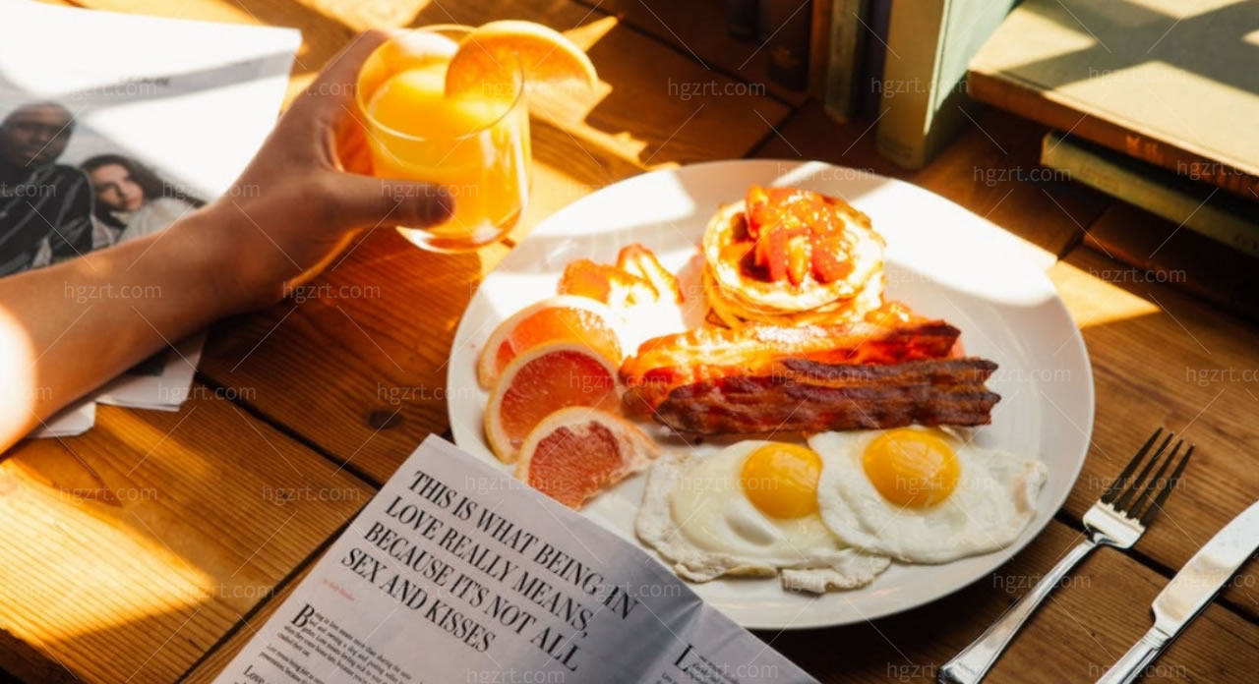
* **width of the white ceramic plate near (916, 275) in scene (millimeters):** 262
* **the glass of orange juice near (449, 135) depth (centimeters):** 78.0
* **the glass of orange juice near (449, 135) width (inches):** 2.9
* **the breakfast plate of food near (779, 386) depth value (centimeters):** 73.1
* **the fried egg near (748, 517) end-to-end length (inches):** 3.8
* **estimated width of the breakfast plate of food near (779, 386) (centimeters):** 26.1
